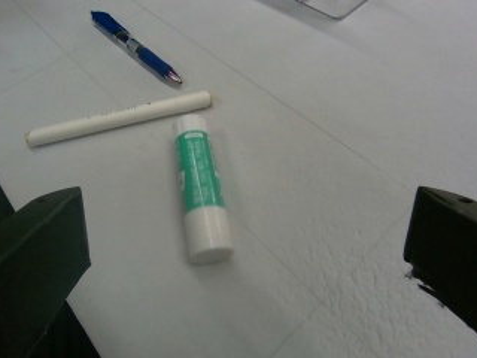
Query: 0.01 metres wide hole, the glue stick near (207, 234) pass or not
Result: No
